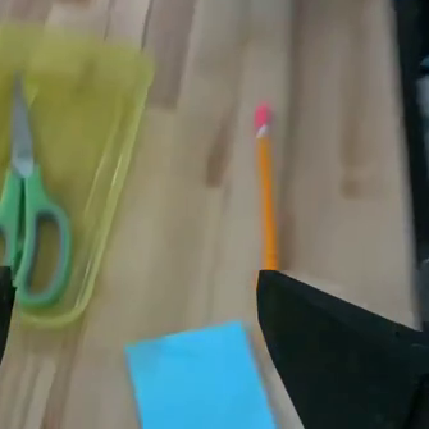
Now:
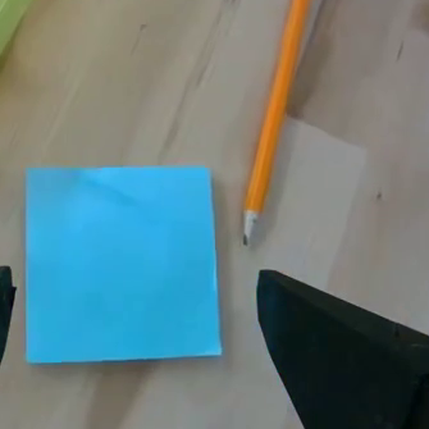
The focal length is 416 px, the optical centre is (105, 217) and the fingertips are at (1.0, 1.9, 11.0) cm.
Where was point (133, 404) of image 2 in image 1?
out of view
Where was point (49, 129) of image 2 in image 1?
[132, 317]
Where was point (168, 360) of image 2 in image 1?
out of view
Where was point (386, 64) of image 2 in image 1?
[334, 224]
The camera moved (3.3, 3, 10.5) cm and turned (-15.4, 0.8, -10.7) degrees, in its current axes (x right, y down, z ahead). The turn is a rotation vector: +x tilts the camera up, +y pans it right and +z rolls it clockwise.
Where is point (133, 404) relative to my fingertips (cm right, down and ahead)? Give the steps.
Match in image 1: out of view, so can't triangulate
Depth ~ 16.7 cm
Right of the camera = (x - centre x) * depth / focal length = (133 - 105) * 16.7 / 416 = 1.1 cm
Down from the camera = (y - centre y) * depth / focal length = (404 - 217) * 16.7 / 416 = 7.5 cm
From the fingertips = (right, down, depth) - fingertips = (1.1, 7.5, 16.7) - (1.0, 1.9, 11.0) = (0.1, 5.6, 5.7) cm
Would closing now pinch that exact spot? no
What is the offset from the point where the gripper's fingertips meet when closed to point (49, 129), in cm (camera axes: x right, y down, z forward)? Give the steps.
Match in image 1: (132, 317)
Lens distortion: small
With the camera's turn undone = (132, 317) rotated by (15.4, -0.8, 10.7) degrees = (117, 207)
Shift in y = 207 - 129 = 78 px
Pixels from centre = 207 - 217 = -10 px
Depth = (focal length * move down - pixels from centre * move ahead) / shift = (416 * 3 - (-10) * 10.5) / 78 = (1248 - (-105)) / 78 = 1353 / 78 = 17.3 cm
Right of the camera = (x - centre x) * depth / focal length = (49 - 105) * 17.3 / 416 = -2.3 cm
Down from the camera = (y - centre y) * depth / focal length = (129 - 217) * 17.3 / 416 = -3.7 cm
From the fingertips = (right, down, depth) - fingertips = (-2.3, -3.7, 17.3) - (1.0, 1.9, 11.0) = (-3.3, -5.6, 6.3) cm
Would closing now pinch that exact spot? no
